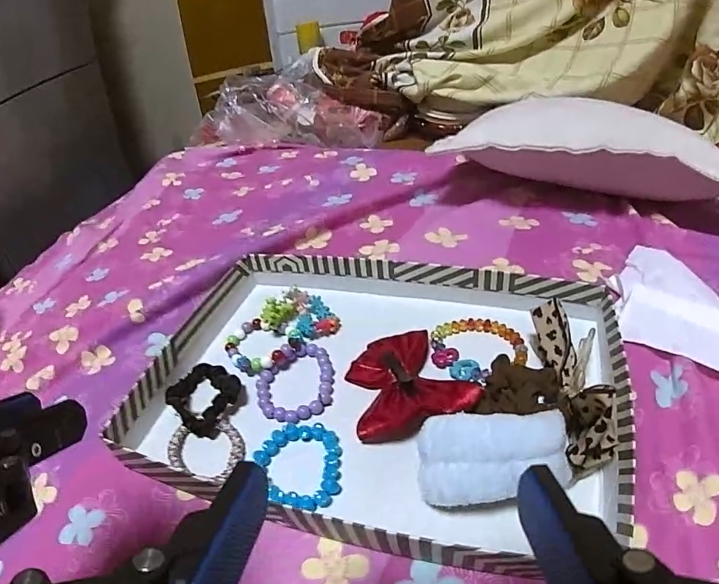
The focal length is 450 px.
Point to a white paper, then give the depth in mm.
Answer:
(676, 311), 311 mm

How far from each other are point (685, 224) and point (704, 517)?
15.71 inches

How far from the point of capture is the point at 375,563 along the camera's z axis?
0.211 metres

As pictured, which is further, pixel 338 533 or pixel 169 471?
pixel 169 471

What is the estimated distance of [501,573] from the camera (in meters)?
0.189

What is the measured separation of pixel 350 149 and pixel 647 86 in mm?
607

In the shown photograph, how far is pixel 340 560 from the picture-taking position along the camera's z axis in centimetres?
21.5

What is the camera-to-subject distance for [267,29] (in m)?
1.167

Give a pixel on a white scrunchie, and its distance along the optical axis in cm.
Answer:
[482, 460], 20.8 cm

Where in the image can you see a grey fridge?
(15,88)

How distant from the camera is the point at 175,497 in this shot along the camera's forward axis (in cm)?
26.0

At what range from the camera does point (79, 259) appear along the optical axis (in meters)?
0.602

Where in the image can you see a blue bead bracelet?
(300, 457)

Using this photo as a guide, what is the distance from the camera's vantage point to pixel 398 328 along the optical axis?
365mm

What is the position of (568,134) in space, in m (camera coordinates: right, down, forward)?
(0.233, -0.187, 0.450)

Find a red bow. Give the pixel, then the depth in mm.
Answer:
(402, 384), 281 mm

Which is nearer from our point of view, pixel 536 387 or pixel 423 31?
pixel 536 387

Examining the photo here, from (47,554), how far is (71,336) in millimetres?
250

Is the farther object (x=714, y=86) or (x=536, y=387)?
(x=714, y=86)

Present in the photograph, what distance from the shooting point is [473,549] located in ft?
0.577

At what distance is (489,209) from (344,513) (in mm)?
403

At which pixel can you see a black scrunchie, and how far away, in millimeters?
(205, 398), 328 millimeters

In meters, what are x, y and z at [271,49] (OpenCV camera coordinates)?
(-0.274, -0.747, 1.206)
